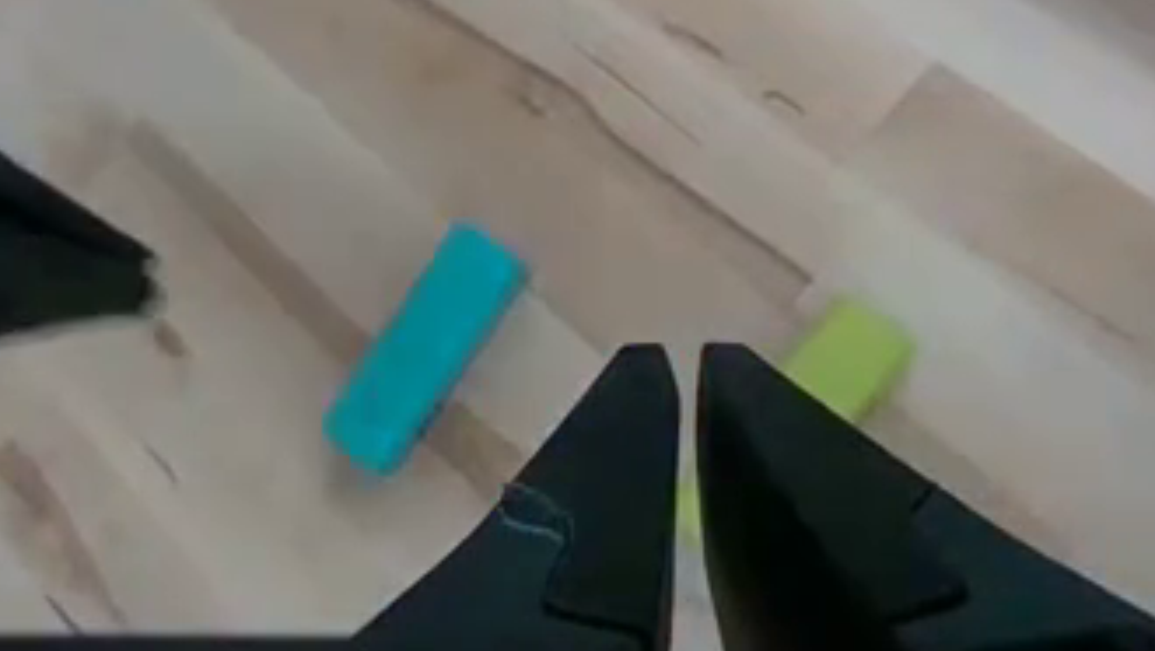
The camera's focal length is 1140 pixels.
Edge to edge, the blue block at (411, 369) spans 27 mm.
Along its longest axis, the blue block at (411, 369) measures 76 mm.
